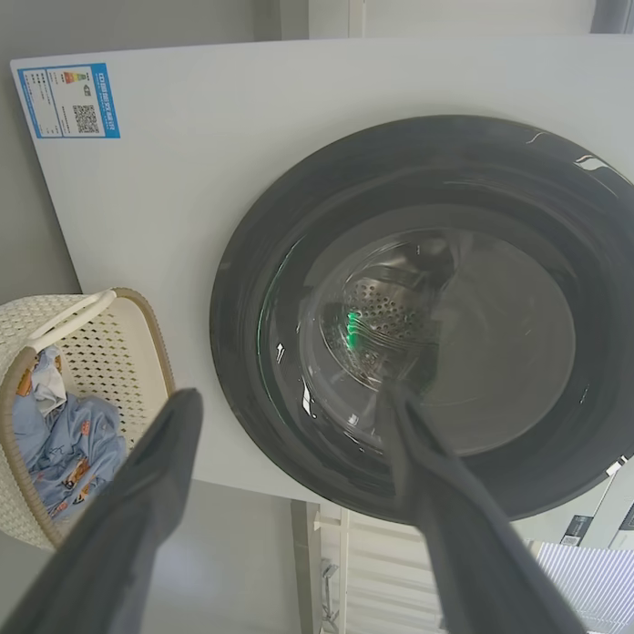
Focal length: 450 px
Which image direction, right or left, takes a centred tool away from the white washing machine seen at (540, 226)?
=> left
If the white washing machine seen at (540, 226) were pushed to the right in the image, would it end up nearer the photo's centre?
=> no
